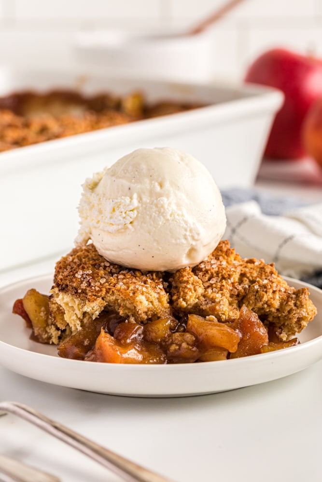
The estimated width of the apple cobbler serving at (160, 275) is 10.7 cm.
Edge to edge, the scoop of vanilla ice cream at (153, 211) spans 6.1 cm.
To grasp the cooked apple slice at (249, 334), the gripper must open about 1.8 cm.
